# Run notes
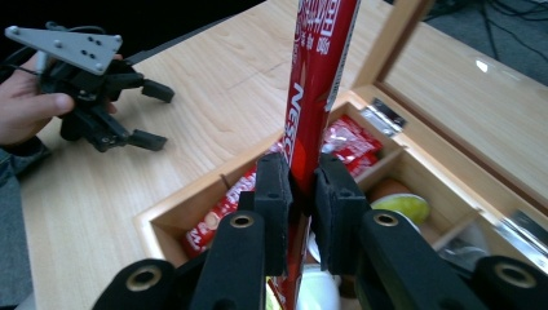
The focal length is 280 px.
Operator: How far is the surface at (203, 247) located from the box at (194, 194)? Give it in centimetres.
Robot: 5.4 cm.
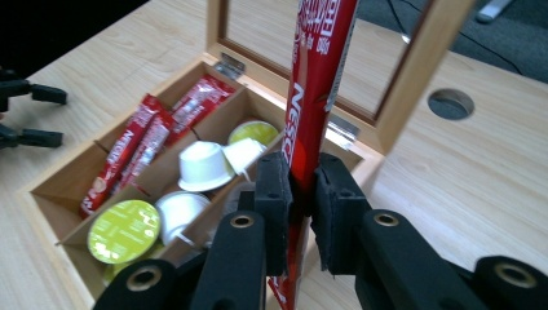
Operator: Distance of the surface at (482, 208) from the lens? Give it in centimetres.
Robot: 25.9 cm.
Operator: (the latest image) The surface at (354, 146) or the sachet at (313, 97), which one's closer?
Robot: The sachet at (313, 97).
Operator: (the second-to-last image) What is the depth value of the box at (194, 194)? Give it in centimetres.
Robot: 23.3 cm.
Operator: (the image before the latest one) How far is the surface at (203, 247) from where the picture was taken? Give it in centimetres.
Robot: 25.1 cm.
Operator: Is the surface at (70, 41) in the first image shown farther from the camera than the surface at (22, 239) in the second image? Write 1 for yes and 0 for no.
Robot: 0
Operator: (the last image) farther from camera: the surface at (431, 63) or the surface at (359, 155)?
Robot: The surface at (359, 155).
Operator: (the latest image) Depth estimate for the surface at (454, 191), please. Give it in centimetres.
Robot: 27.1 cm.
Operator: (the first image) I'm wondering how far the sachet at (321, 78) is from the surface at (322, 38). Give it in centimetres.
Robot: 1.0 cm.
